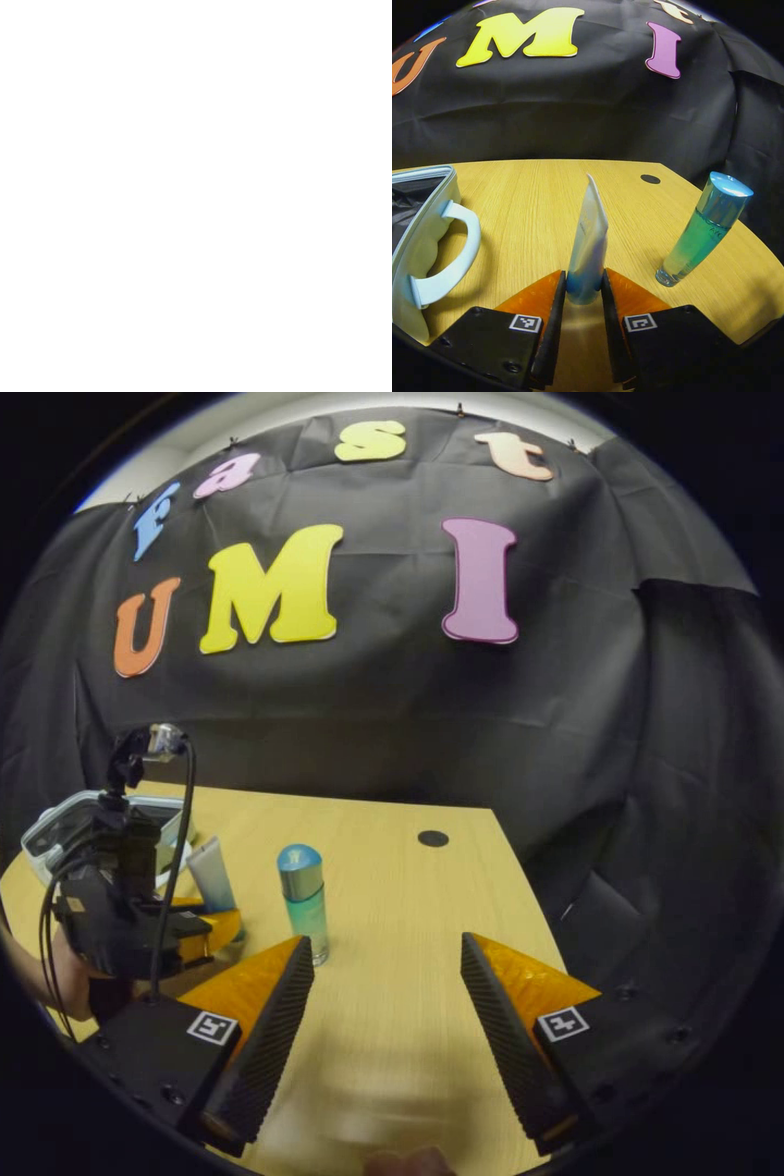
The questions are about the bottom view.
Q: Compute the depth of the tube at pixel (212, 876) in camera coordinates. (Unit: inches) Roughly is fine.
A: Approximately 11 inches.
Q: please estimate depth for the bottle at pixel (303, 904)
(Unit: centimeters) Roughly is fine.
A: Approximately 27 centimeters.
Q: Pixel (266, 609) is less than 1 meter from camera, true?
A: Yep.
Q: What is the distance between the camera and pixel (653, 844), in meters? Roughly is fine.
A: Approximately 0.70 meters.
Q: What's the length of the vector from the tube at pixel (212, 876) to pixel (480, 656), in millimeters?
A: Approximately 653 millimeters.
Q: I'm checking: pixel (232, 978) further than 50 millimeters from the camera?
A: Yep.
